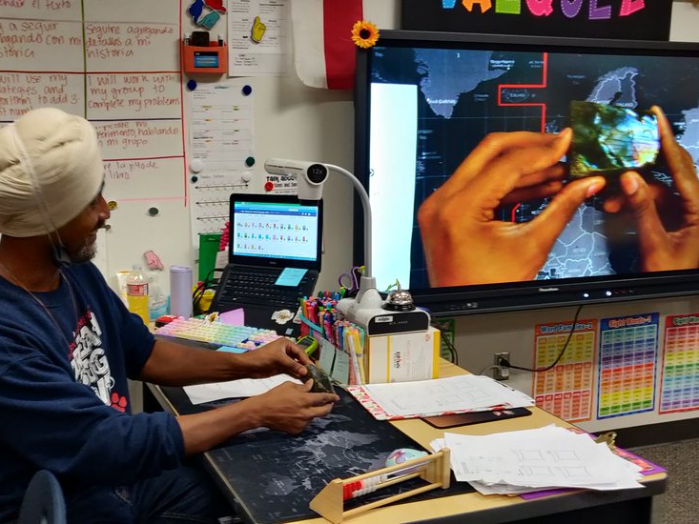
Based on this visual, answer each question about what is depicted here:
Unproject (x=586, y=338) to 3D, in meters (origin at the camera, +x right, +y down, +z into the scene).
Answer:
(0.97, 0.31, 3.38)

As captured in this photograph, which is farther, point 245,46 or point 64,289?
point 245,46

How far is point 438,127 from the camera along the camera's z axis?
2.79 meters

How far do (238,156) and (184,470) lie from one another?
4.20ft

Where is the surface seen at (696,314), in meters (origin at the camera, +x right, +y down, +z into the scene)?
(1.47, 0.22, 3.54)

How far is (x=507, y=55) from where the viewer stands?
283 cm

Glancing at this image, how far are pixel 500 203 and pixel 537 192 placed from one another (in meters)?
0.15

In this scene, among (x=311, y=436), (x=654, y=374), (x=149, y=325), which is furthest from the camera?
(x=654, y=374)

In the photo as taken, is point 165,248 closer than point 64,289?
No

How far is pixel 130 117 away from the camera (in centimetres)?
264

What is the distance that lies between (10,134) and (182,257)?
140cm

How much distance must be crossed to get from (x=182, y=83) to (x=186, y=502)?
4.83ft

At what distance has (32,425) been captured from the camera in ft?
4.43

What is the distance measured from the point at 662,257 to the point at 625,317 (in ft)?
1.13

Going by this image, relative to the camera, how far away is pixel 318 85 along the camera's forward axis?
2795mm

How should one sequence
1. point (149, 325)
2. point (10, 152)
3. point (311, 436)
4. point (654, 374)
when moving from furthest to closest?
1. point (654, 374)
2. point (149, 325)
3. point (311, 436)
4. point (10, 152)

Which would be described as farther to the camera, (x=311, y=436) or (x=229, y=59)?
(x=229, y=59)

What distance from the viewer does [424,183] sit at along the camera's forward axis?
2.81 metres

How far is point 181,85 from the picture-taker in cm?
269

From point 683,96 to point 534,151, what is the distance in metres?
0.66

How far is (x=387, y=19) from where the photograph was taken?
2863 mm

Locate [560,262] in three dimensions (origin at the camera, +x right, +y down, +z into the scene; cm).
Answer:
(77, 0, 304)

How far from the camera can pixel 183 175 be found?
2.75 metres
